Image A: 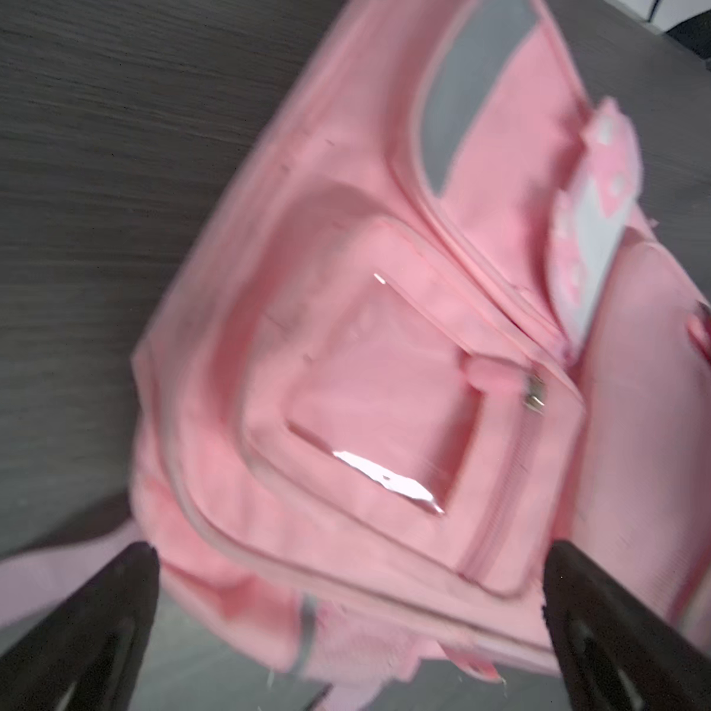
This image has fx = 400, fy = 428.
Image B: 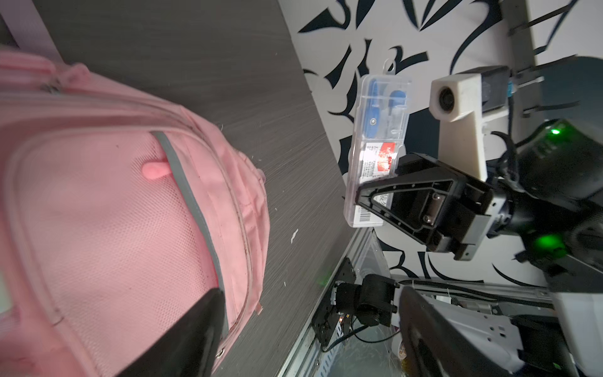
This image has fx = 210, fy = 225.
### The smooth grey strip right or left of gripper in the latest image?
left

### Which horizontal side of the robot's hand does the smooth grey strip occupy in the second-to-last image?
right

